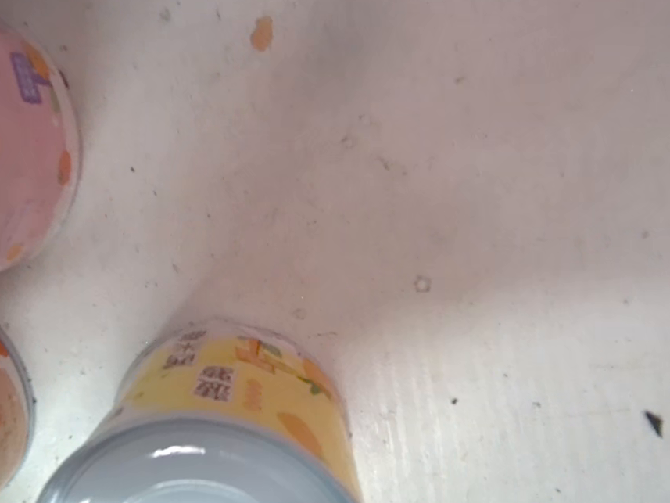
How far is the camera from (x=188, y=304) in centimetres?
15.1

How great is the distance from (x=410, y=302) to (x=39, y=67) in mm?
117

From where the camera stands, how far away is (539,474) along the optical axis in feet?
0.557

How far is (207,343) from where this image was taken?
0.134 metres

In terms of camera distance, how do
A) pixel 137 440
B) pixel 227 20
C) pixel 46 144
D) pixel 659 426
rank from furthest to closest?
1. pixel 659 426
2. pixel 227 20
3. pixel 46 144
4. pixel 137 440

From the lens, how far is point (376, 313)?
158 mm

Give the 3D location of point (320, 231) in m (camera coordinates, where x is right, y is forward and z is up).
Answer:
(-0.006, 0.153, 0.005)

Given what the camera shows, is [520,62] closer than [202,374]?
No

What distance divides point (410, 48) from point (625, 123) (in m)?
0.055

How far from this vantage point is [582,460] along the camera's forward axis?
0.559ft

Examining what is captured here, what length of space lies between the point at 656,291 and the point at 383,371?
2.79 inches

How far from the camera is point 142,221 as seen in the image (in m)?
0.146

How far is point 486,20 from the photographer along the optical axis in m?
0.150

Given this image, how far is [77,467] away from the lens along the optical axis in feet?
0.305

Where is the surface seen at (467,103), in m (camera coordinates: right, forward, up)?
(0.031, 0.153, 0.035)

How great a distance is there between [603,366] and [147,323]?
128mm

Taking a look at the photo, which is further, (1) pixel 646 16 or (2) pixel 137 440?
(1) pixel 646 16

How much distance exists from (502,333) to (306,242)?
0.194 ft

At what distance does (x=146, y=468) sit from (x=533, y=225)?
11.6 centimetres

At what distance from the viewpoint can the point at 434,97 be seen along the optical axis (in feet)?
0.496

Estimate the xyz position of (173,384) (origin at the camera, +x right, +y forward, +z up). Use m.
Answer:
(-0.035, 0.108, -0.027)

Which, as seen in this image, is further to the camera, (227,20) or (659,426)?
(659,426)

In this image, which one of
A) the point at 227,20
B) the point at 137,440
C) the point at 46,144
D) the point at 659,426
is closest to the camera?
the point at 137,440
